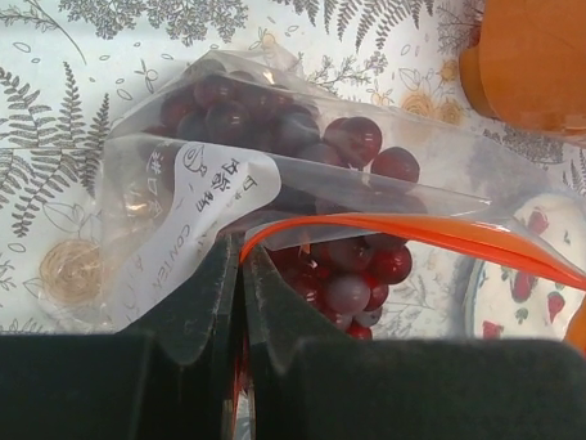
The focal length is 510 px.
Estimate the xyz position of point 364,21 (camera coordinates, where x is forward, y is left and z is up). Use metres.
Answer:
(0.376, -0.053, 0.149)

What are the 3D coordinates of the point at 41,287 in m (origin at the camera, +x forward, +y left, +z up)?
(0.278, 0.144, -0.039)

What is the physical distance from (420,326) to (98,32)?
0.364 meters

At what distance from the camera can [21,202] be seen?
0.264 m

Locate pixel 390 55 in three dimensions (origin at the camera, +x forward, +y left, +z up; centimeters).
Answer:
(39.6, -7.6, 12.9)

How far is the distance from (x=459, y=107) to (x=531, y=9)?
9.7cm

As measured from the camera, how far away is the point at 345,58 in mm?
373

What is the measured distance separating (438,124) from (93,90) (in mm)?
291

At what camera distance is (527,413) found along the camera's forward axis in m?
0.033

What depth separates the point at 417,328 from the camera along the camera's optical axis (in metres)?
0.471

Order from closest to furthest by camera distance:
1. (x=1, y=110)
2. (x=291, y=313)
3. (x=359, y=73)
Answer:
(x=291, y=313) → (x=1, y=110) → (x=359, y=73)

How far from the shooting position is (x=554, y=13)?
1.190 feet

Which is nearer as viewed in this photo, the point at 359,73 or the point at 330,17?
the point at 330,17

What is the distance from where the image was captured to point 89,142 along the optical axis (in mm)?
278

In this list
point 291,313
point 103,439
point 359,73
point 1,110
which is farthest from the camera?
point 359,73

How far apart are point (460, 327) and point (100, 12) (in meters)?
0.420

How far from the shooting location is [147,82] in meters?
0.292

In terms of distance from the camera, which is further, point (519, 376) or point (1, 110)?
point (1, 110)

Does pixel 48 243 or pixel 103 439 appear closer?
pixel 103 439

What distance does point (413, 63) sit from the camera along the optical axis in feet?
1.353

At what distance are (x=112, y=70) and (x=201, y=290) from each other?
0.222 meters

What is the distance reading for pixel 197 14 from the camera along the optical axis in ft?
0.988
